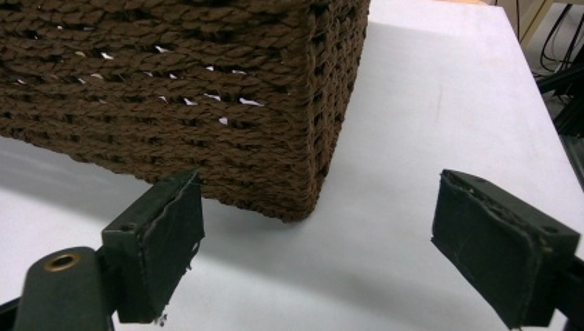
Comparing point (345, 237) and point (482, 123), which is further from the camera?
point (482, 123)

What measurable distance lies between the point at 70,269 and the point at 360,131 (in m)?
0.17

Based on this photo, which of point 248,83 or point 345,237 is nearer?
point 248,83

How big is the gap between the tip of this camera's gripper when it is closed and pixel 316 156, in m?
0.03

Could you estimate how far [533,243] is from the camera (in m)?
0.06

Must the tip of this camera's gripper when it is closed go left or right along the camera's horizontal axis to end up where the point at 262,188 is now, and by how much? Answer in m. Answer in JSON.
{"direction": "left", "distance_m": 0.022}

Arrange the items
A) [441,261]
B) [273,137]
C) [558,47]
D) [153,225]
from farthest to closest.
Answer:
1. [558,47]
2. [441,261]
3. [273,137]
4. [153,225]

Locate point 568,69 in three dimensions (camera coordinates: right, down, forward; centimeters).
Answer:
(81.5, -28.1, 87.7)

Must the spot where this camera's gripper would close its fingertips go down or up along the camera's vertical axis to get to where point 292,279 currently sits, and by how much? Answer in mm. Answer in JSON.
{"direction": "down", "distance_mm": 42}

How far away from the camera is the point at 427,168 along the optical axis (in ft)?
0.56

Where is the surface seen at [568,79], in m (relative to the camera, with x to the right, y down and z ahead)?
(0.800, -0.248, 0.861)

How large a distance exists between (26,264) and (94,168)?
2.25 inches

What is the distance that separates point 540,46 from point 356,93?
1.54 metres

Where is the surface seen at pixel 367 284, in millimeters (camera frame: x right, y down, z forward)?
(32, 51, 126)

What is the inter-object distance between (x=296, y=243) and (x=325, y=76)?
0.08 meters

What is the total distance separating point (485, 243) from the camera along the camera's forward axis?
0.07 meters

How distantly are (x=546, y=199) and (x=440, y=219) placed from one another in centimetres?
11.2

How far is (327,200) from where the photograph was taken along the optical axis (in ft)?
0.51

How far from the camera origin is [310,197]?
0.14 metres

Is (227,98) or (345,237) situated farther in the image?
(345,237)

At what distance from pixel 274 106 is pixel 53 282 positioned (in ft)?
0.24

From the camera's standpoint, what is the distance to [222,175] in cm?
13.8

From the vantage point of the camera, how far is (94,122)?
14.9 centimetres

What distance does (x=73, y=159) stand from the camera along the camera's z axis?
0.17m

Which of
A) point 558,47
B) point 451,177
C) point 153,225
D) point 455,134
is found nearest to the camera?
point 153,225

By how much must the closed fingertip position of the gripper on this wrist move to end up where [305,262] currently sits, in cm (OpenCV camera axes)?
(-0.3, 3.7, 2.0)

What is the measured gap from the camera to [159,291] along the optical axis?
0.07m
